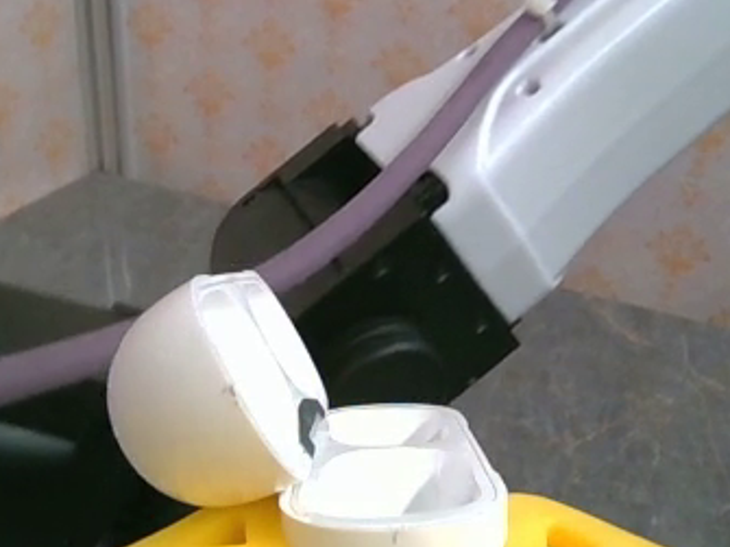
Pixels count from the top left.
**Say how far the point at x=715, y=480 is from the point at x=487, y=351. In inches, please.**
roughly 16.1 in

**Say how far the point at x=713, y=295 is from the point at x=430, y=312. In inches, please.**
roughly 25.2 in

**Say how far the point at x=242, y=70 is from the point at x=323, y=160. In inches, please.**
roughly 26.0 in

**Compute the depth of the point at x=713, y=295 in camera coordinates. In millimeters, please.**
roughly 778 mm

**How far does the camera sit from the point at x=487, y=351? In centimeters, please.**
roughly 22.7 cm

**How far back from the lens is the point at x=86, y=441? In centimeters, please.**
roughly 21.8 cm

